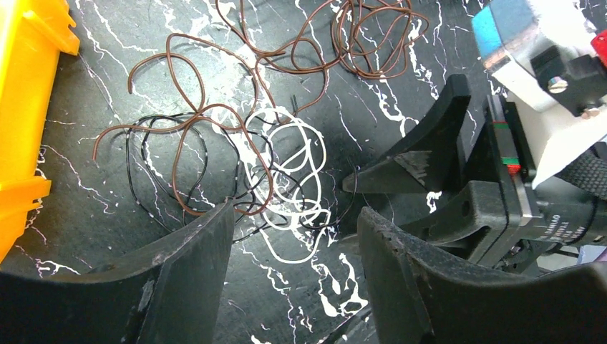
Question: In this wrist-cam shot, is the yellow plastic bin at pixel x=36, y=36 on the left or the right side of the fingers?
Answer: Left

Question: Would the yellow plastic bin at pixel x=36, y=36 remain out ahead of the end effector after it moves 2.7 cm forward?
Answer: Yep

